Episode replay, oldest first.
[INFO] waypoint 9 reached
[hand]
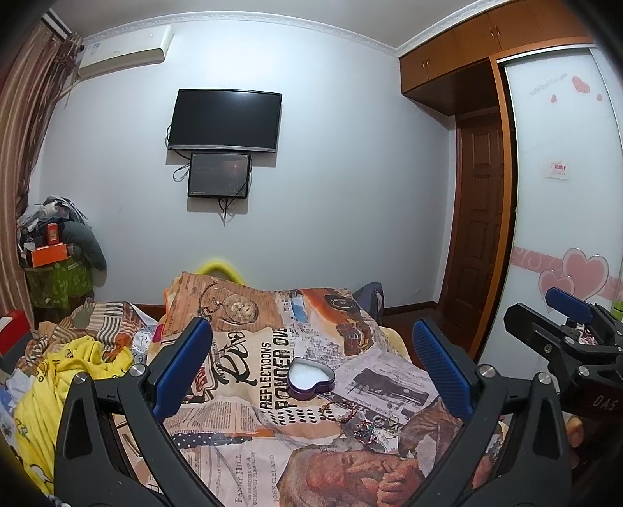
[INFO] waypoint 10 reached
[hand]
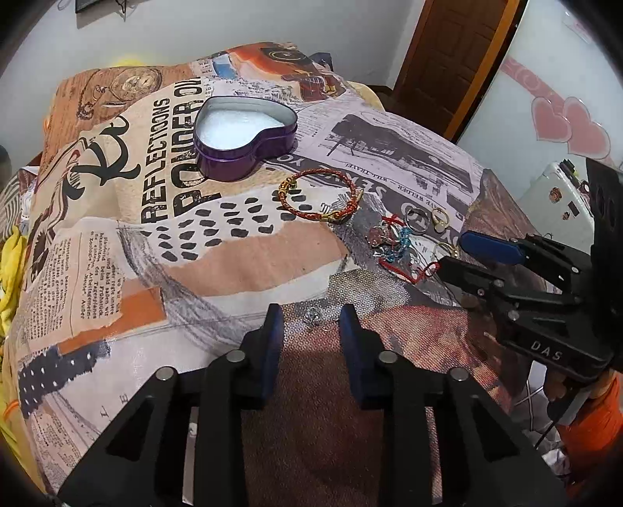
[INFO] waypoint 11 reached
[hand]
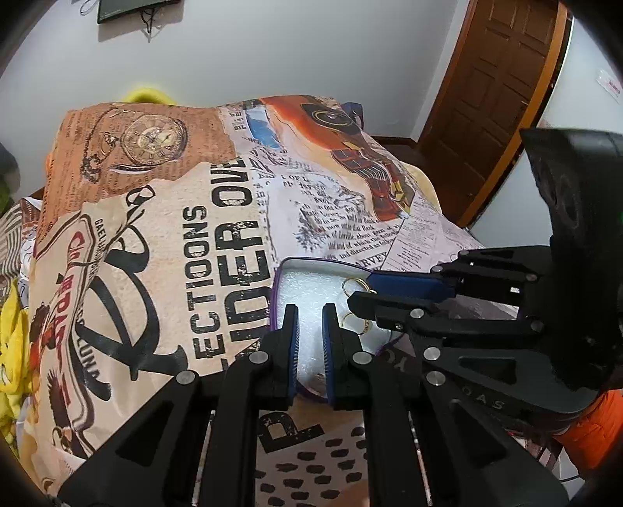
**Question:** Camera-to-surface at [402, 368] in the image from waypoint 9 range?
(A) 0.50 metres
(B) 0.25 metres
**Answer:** (A)

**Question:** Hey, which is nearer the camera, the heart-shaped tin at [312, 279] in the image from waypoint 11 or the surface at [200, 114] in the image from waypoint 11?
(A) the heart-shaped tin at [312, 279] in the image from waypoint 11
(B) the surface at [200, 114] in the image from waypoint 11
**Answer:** (A)

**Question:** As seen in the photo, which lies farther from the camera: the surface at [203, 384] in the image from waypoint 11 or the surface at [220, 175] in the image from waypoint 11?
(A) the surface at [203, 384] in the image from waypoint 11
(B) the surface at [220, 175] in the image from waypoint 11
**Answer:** (B)

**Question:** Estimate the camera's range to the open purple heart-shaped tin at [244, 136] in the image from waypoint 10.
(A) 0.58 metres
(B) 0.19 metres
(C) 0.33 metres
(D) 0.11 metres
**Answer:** (B)

